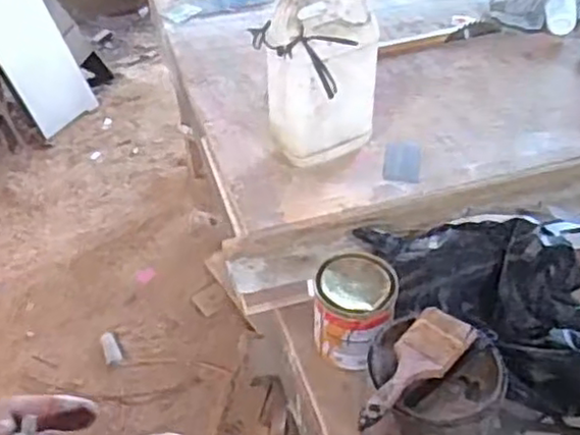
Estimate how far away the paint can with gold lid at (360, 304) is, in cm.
92.7
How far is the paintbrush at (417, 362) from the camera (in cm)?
78.6
